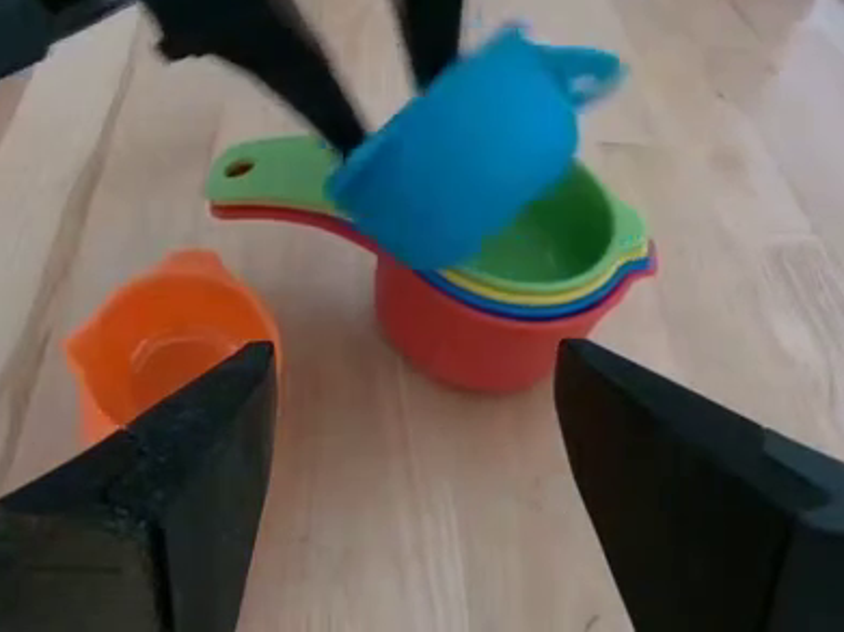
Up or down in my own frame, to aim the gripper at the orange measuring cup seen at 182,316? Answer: down
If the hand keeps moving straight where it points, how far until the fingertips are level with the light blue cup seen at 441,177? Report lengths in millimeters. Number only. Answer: 59
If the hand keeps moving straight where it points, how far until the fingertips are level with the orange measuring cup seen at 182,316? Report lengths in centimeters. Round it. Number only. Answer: 11
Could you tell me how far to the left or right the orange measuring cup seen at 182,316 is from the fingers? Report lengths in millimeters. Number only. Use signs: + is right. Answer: -65
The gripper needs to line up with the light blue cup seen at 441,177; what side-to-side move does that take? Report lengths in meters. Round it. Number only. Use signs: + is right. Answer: +0.01
